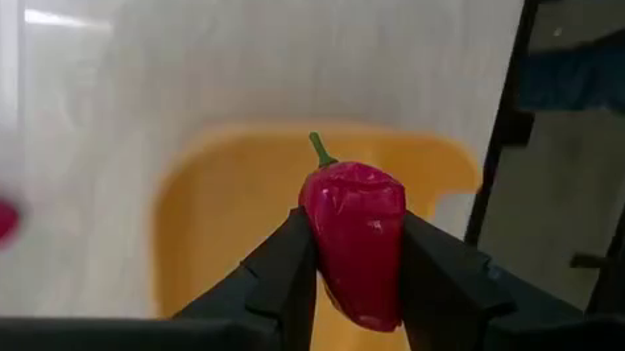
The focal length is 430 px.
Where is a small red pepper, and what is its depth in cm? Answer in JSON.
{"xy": [351, 194], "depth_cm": 9.4}
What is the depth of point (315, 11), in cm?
22.8
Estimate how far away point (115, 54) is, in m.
0.20
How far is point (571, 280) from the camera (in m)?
1.78
